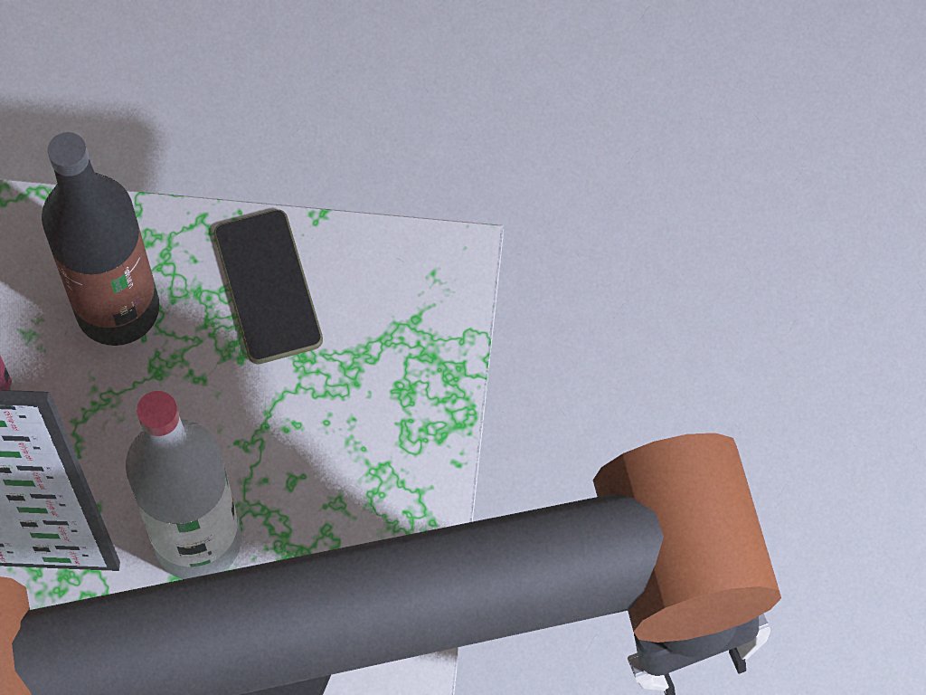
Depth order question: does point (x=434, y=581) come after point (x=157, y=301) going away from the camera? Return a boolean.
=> False
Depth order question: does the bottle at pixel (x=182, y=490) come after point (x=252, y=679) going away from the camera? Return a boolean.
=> True
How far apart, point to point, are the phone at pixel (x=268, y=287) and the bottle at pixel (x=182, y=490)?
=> Roughly 1.1 feet.
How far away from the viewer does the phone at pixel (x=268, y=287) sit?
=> Roughly 7.2 feet.
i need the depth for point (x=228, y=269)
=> Roughly 7.2 feet.
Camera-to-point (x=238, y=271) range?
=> Roughly 7.2 feet.
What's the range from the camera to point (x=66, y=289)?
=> Roughly 6.9 feet.
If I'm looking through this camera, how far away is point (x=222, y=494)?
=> Roughly 6.4 feet.
